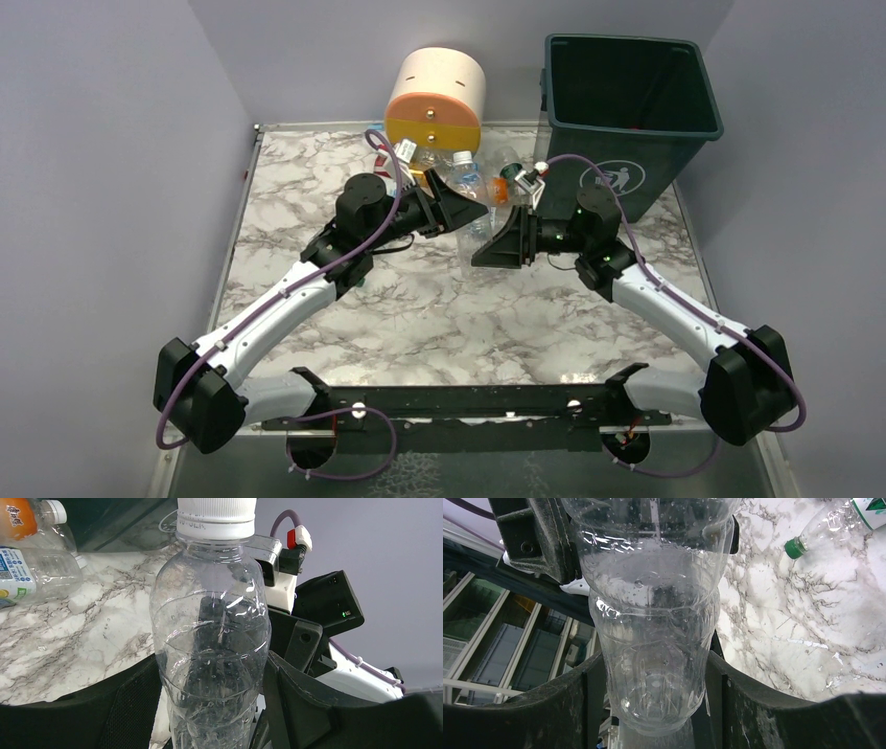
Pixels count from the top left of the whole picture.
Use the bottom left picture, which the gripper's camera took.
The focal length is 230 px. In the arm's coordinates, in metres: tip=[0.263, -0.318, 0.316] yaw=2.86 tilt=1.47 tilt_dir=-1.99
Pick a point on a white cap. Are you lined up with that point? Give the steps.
White cap: pixel (217, 517)
Going straight down, the gripper lands at: (29, 707)
Error right in the picture ≈ -0.067 m, after correcting for the viewing angle (in raw pixels, the point is right of the landing spot)
Error up in the picture ≈ 0.021 m
Picture right, in the arm's axes = (cos(yaw), sin(yaw)) = (cos(2.86), sin(2.86)) = (-0.961, 0.278)
Picture up, in the arm's axes = (-sin(yaw), cos(yaw)) = (-0.278, -0.961)
Move = error right × picture right + error up × picture up = -0.067 × (-0.961, 0.278) + 0.021 × (-0.278, -0.961) = (0.059, -0.039) m
New position = tip + move = (0.263, -0.318) + (0.059, -0.039) = (0.322, -0.357) m
Distance to move = √(0.059² + (-0.039)²) = 0.071 m
Lined up (within 0.02 m)? 0.071 ≥ 0.02, so no
